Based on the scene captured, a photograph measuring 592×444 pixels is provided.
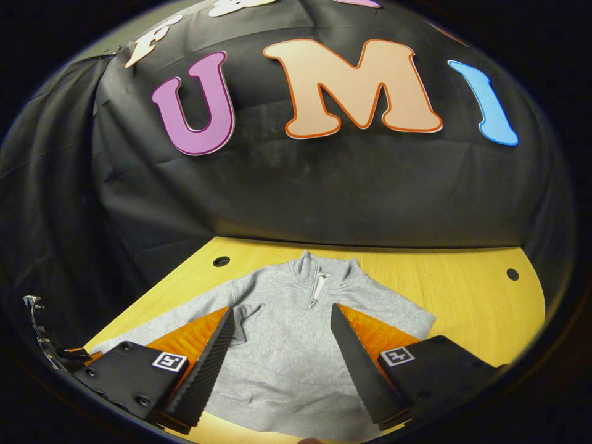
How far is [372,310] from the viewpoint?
29.8 cm

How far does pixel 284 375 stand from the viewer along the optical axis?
21.4cm

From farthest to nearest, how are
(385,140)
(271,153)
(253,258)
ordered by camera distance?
1. (253,258)
2. (271,153)
3. (385,140)

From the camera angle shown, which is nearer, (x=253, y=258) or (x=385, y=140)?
(x=385, y=140)

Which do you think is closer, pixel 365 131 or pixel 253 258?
pixel 365 131

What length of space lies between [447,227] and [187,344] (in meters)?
0.565

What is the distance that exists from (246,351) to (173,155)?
607 mm

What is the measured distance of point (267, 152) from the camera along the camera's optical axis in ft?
1.468

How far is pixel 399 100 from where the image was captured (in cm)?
31.1

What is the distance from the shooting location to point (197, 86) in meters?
0.343

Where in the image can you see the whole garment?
[286, 333]

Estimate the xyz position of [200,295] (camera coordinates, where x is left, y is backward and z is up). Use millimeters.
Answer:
(234, -419, -205)

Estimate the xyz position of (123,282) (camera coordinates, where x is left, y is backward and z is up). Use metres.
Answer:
(0.835, -0.649, -0.334)

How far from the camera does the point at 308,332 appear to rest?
30.0 centimetres

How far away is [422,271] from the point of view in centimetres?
39.3

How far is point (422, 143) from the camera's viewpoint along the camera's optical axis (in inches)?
13.61

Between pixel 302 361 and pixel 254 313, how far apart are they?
0.164 metres

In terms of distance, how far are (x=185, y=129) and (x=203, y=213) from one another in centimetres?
30.6
